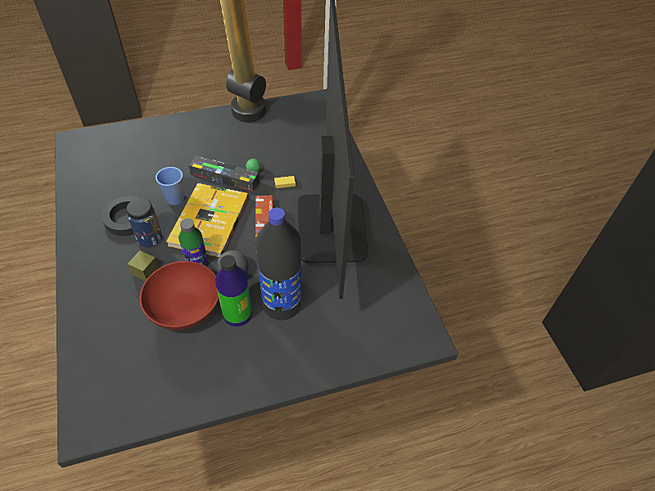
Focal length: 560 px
1. Distance, pixel (x=32, y=164) to the bottle at (x=192, y=242)? Use metres.
1.80 m
2. What is the distance between the camera and the bowl at (x=179, y=295)? Use metres.
1.28 m
3. I want to know how far the jar at (x=144, y=222) is from the camera. Use metres.
1.29 m
4. So which is further, pixel (x=510, y=197) or the bottle at (x=192, y=242)?
pixel (x=510, y=197)
5. What's the depth to pixel (x=135, y=231)? Use metres.
1.32 m
6. The monitor at (x=334, y=182) is how far from the camera? Use metres.
1.22 m
7. Distance, the bowl at (x=179, y=295) to the monitor at (x=334, y=182)? Use metres.
0.44 m
